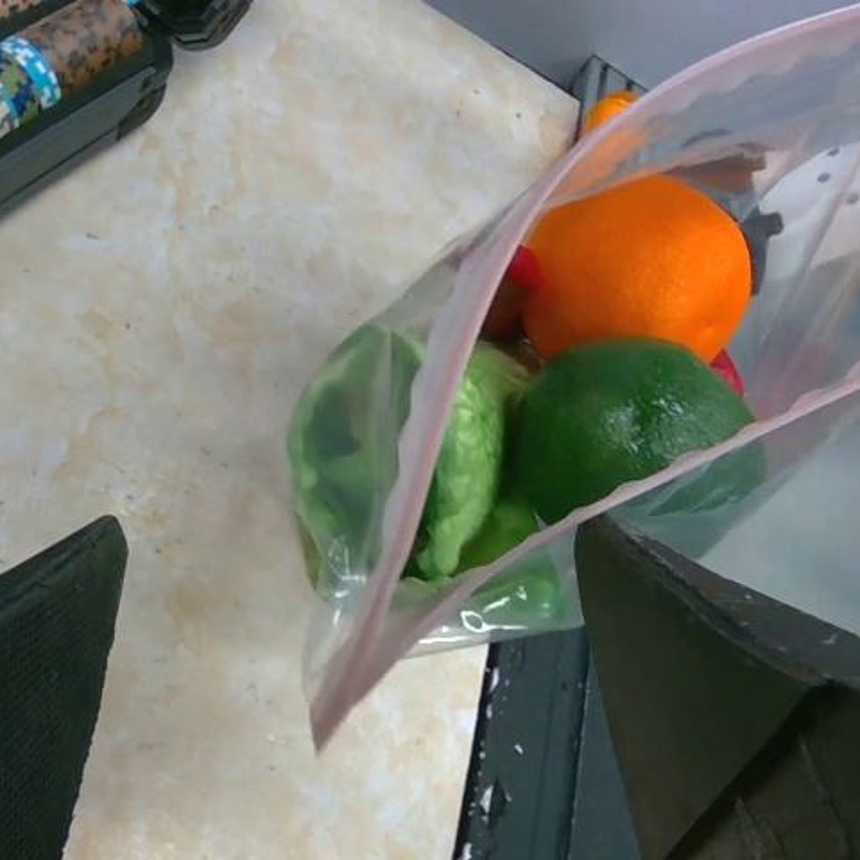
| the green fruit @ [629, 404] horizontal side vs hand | Right. |
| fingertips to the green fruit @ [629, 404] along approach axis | 2 in. |
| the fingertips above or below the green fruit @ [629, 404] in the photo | Below. |
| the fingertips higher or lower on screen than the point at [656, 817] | Higher. |
